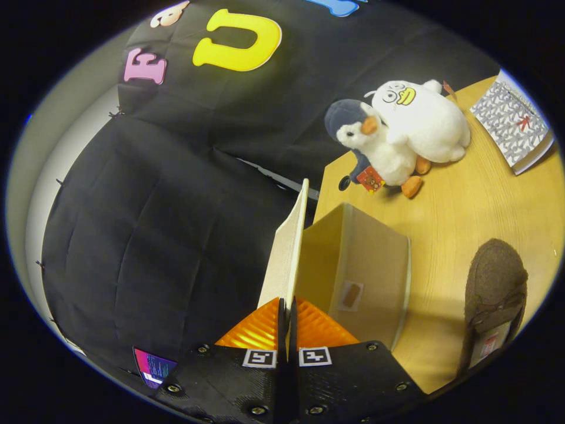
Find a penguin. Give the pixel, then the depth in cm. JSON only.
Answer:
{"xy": [370, 148], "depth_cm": 28.5}

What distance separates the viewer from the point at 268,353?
0.204ft

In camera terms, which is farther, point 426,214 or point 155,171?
point 155,171

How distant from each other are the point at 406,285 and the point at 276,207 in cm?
78.1

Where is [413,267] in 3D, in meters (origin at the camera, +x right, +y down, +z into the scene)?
(0.219, 0.105, 0.257)

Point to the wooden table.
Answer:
(464, 199)

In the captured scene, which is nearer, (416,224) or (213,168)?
(416,224)

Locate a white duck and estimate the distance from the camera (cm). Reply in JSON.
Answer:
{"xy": [423, 121], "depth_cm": 19.8}

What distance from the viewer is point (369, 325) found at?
0.19 m

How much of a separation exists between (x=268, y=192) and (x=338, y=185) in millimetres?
448

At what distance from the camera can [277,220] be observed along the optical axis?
0.96 m

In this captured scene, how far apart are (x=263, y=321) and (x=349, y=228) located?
155 millimetres

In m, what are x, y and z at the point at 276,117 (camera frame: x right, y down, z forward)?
(-0.025, -0.409, 0.648)

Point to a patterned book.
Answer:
(514, 124)

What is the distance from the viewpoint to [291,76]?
45.5 centimetres

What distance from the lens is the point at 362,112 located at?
0.802 feet

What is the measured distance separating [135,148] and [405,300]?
1.25 meters

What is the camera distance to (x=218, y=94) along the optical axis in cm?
58.8

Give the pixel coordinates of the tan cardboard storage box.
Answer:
(361,268)

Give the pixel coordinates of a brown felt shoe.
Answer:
(493, 288)

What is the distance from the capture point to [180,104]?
659 mm

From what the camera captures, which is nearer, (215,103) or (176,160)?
(215,103)

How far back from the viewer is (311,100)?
1.743 feet
